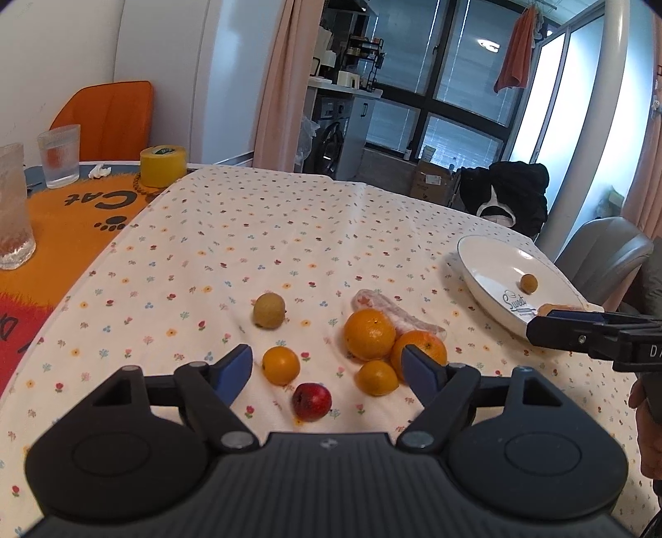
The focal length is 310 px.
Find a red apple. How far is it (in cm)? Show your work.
Position in the image: (311, 402)
Edge pixels: (291, 402), (332, 402)
Apparent span = 332 − 291 = 41 px
True span ≈ 2.5 cm
Depth = focal length × true span / apparent span = 310 × 2.5 / 41 = 18.9 cm
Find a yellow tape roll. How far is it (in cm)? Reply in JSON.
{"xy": [162, 166], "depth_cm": 39.5}
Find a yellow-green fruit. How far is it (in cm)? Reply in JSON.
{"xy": [269, 311], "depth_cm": 22.8}
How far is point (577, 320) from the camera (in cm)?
13.7
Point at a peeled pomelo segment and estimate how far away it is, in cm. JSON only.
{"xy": [397, 315], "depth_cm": 25.2}
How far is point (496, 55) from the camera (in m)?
1.870
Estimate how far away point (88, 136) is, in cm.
73.8
